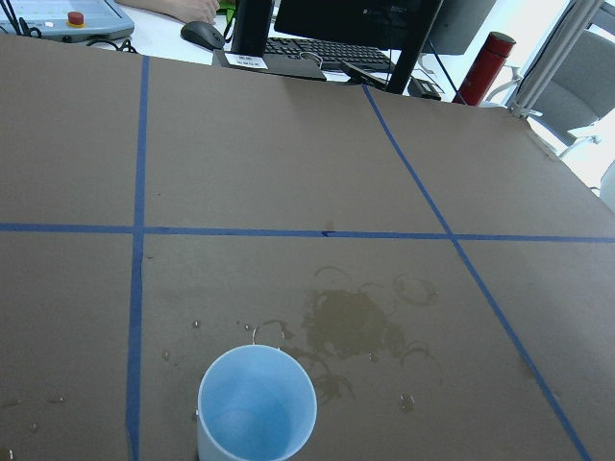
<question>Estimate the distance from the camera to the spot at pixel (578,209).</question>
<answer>76.1 centimetres</answer>
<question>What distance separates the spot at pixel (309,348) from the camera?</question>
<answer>41.6 centimetres</answer>
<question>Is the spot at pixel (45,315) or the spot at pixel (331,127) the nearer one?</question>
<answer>the spot at pixel (45,315)</answer>
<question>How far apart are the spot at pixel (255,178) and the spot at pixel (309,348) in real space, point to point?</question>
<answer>24.9 centimetres</answer>
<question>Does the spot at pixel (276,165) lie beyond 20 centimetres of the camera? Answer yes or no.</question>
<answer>yes</answer>
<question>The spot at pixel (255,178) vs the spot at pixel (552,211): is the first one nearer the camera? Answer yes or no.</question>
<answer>yes</answer>
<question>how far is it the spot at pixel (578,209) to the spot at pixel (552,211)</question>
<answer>7.1 centimetres</answer>
